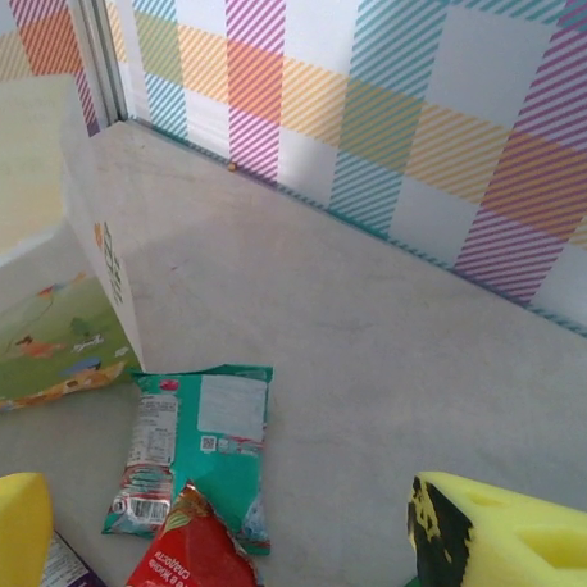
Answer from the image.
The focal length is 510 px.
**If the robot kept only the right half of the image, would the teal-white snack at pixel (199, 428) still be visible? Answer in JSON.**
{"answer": "no"}

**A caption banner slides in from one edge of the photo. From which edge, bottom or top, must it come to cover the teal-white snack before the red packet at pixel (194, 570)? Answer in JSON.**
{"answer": "top"}

